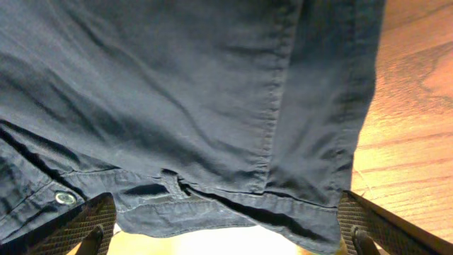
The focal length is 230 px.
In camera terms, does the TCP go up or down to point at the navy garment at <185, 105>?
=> Up.
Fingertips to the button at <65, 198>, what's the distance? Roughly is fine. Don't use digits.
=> Nineteen centimetres.
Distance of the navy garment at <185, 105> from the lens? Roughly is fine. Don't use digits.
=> Fourteen centimetres.
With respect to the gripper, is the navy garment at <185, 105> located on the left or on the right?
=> Left.
